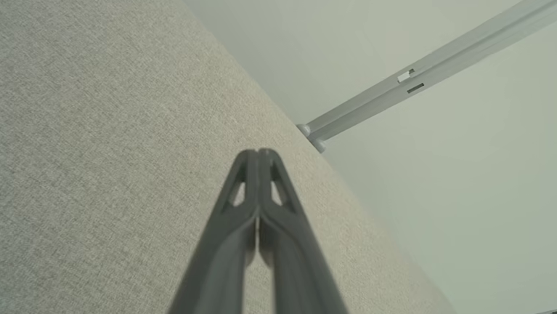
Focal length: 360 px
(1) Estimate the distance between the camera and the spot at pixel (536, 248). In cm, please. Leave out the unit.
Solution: 98.7
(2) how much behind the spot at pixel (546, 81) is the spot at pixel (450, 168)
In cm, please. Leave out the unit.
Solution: 15.6
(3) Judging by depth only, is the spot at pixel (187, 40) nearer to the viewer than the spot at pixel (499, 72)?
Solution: Yes.
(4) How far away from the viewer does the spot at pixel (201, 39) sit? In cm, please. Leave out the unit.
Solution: 37.9
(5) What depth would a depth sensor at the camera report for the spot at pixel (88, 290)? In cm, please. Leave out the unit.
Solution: 18.0
